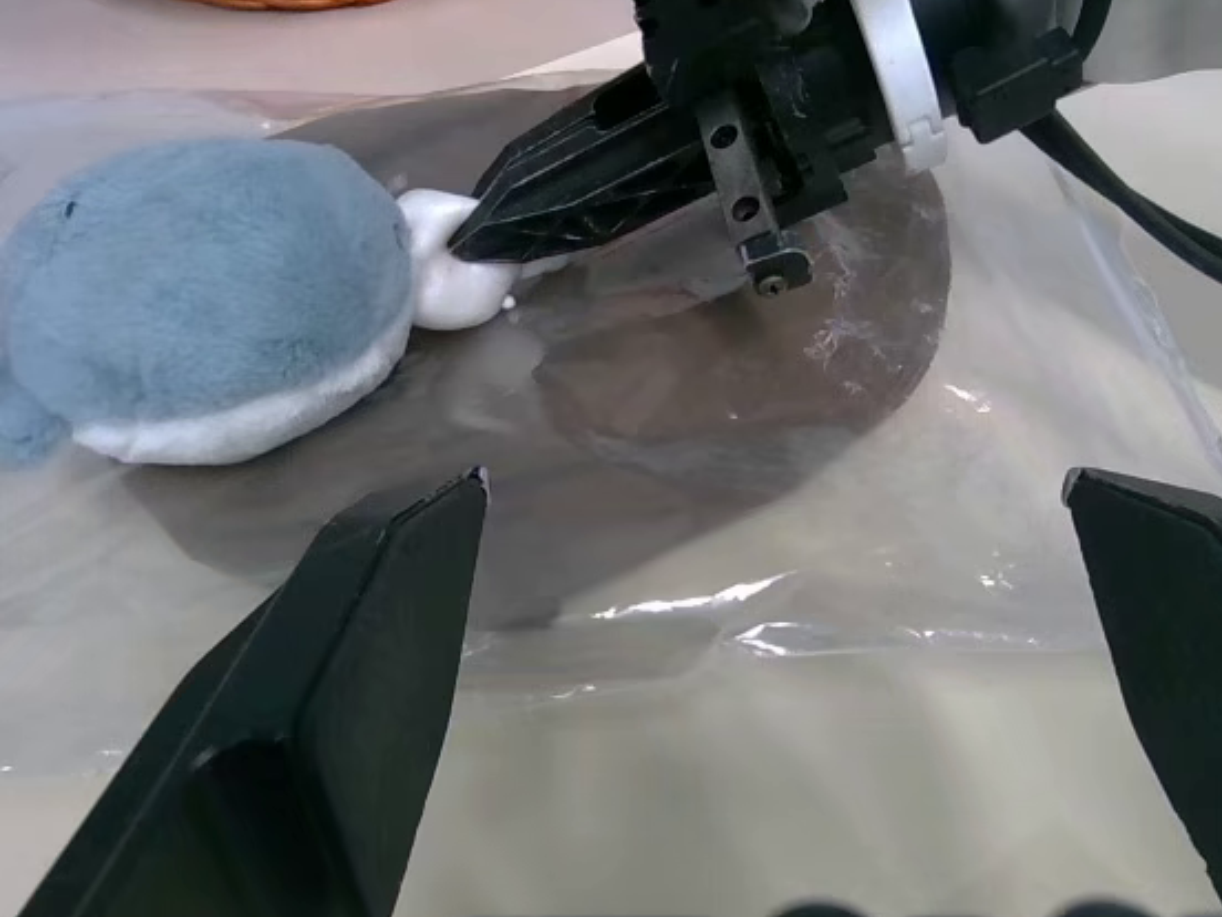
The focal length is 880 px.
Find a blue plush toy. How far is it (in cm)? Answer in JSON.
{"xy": [209, 297], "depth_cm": 16.8}
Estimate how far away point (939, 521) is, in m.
0.217
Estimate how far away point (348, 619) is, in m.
0.067
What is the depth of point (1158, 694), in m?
0.083
